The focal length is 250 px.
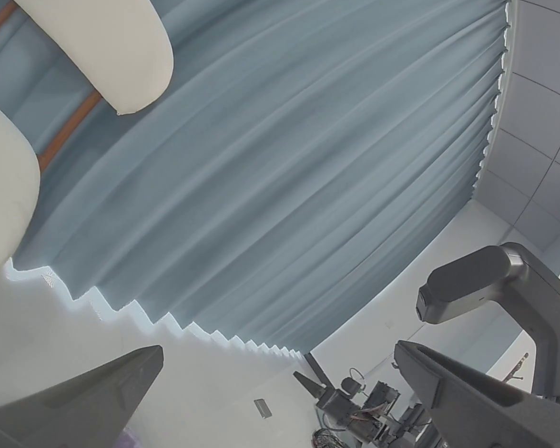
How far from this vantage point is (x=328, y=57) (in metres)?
0.672

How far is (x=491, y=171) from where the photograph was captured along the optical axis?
7.077 ft

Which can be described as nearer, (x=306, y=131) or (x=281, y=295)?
(x=306, y=131)

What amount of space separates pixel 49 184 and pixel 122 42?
433 mm

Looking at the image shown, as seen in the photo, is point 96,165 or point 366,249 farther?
point 366,249

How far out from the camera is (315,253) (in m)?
1.369

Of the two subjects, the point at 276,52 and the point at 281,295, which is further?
the point at 281,295

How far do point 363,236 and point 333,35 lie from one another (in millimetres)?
1180

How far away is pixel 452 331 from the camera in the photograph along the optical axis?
2122 mm

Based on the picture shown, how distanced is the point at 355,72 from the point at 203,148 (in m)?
0.635

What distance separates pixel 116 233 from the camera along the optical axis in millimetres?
657

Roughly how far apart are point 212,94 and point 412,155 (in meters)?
1.159

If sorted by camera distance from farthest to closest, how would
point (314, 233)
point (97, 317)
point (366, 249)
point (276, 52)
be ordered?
point (366, 249)
point (314, 233)
point (97, 317)
point (276, 52)

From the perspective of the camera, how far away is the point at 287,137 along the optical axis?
2.674ft

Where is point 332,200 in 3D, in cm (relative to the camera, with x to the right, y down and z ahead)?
(25.1, -11.2, 115.5)

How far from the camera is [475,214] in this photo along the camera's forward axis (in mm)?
2541

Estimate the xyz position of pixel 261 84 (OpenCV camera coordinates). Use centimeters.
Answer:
(-5.1, -41.0, 66.4)

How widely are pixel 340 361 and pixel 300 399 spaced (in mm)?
908

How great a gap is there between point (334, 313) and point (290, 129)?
185.1 cm

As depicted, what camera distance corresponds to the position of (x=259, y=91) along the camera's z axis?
2.185 ft

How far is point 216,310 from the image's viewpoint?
122.2 cm

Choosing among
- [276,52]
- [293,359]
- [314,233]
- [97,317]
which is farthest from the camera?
[293,359]

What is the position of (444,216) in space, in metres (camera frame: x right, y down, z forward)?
(1.759, -0.088, 2.357)
